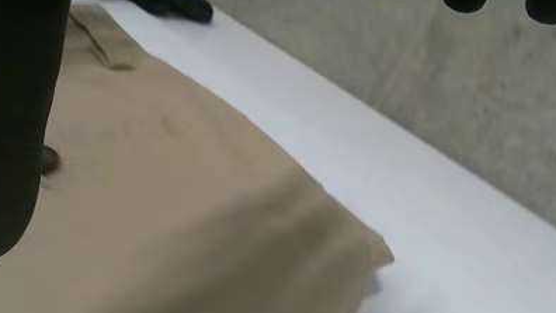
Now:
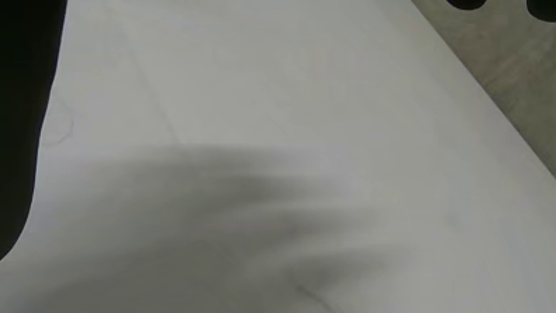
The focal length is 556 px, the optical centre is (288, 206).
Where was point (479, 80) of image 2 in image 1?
[372, 105]
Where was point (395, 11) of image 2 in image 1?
[263, 71]
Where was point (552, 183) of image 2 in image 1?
[478, 185]
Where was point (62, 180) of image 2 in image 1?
out of view
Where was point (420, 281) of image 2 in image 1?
out of view
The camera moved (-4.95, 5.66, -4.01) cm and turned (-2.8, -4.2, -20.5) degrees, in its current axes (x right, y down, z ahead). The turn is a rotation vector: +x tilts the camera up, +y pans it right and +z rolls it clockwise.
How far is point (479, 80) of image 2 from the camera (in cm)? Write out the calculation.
In image 1: (372, 105)
Lens distortion: small
Corrected for the turn = (372, 105) rotated by (2.8, 4.2, 20.5) degrees = (450, 120)
Parallax in y = 120 − 80 = 40 px
Pixels from centre = 120 − 206 = -86 px
Depth = (focal length × move down − pixels from centre × move ahead) / parallax = (556 × 5.66 − (-86) × (-4.01)) / 40 = (3146.96 − 344.86) / 40 = 2802.1 / 40 = 70.1 cm
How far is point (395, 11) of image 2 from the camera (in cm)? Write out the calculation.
In image 1: (263, 71)
Lens distortion: small
Corrected for the turn = (263, 71) rotated by (2.8, 4.2, 20.5) degrees = (357, 49)
Parallax in x = 357 − 395 = -38 px
Pixels from centre = 357 − 288 = 69 px
Depth = (focal length × move right − pixels from centre × move ahead) / parallax = (556 × (-4.95) − 69 × (-4.01)) / (-38) = (-2752.2 − (-276.69)) / (-38) = -2475.51 / (-38) = 65.1 cm
